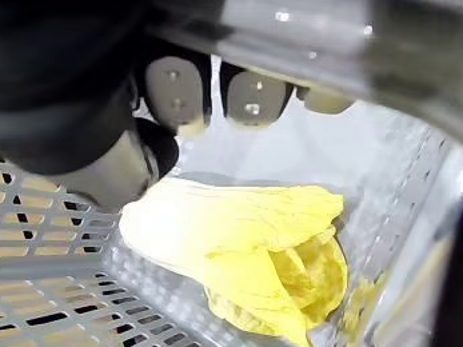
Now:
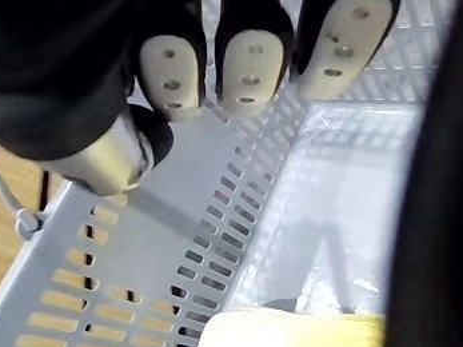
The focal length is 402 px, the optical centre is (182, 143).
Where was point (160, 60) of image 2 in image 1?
moved
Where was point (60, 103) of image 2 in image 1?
on the gripper
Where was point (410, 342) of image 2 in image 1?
on the gripper
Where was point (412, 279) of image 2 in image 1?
on the gripper
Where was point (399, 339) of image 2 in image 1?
on the gripper
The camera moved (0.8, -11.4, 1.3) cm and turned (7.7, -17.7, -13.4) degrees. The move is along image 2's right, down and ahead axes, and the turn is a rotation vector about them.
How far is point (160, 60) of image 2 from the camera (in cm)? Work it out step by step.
Same point in image 1: it moved, so can't triangulate
Depth ≈ 8.8 cm
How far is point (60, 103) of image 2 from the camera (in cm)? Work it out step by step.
Same point in image 1: it moves with the camera, so can't triangulate
Depth ≈ 7.4 cm
